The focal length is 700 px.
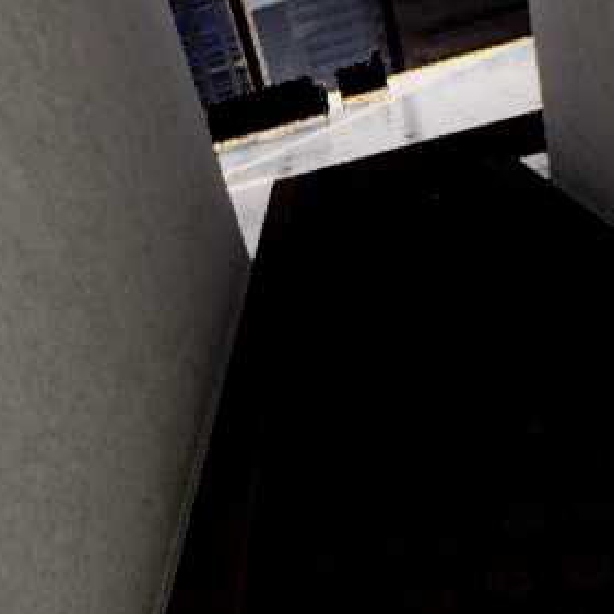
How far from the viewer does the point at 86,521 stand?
1825 mm

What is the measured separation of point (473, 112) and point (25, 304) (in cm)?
788

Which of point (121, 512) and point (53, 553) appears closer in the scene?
point (53, 553)

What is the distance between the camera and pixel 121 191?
9.16 ft

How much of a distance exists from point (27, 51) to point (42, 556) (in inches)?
60.9

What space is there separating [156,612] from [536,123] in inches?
254

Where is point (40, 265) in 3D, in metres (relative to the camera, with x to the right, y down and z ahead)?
(-0.74, -0.11, 1.95)

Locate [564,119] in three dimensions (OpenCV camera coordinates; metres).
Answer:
(1.66, -1.19, 4.56)

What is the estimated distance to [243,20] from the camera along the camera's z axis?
15.0 metres

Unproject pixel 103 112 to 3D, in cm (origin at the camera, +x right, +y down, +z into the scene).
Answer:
(-80, -76, 283)

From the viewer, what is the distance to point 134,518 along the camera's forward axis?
2118 mm

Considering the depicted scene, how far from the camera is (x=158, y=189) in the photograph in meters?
3.32

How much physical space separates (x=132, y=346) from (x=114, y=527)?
703 mm

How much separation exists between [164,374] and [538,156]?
4427mm

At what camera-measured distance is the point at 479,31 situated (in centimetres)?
6751

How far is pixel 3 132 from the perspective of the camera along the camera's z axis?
195 cm

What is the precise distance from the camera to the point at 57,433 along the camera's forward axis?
70.9 inches

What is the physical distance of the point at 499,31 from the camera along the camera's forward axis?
6749cm

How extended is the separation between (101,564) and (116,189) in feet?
4.82
